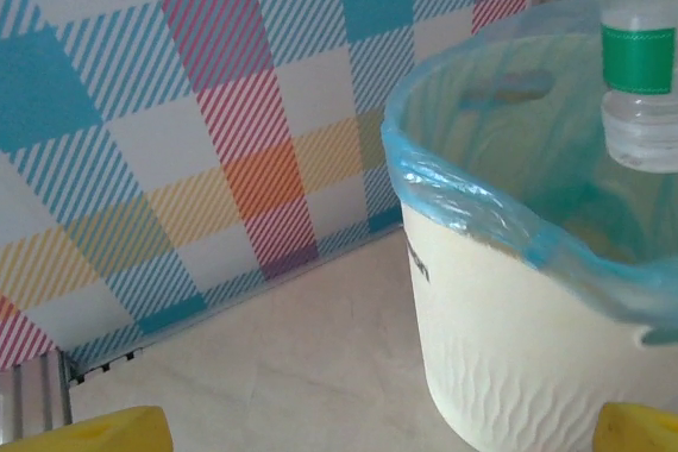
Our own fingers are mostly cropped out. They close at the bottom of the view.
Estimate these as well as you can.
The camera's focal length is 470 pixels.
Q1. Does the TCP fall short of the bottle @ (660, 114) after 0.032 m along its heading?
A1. Yes

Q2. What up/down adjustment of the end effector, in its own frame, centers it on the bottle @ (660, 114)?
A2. Up: 0.048 m

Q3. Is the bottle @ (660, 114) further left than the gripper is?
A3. No

